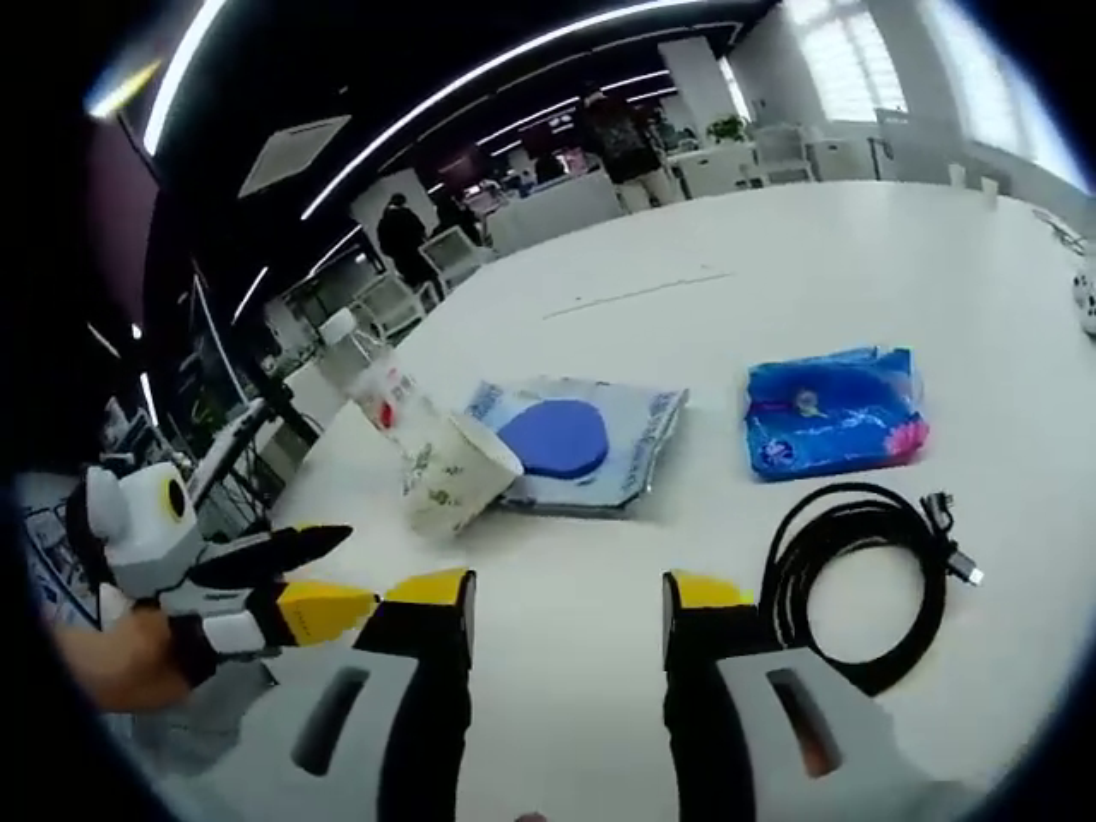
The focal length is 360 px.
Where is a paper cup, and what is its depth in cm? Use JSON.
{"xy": [466, 466], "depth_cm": 22.6}
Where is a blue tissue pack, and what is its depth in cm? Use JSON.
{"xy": [839, 411], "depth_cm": 18.6}
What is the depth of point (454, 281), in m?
2.901
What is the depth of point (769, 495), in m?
0.184
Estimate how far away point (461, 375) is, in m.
0.490
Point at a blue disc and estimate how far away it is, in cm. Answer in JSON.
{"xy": [557, 437], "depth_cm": 28.5}
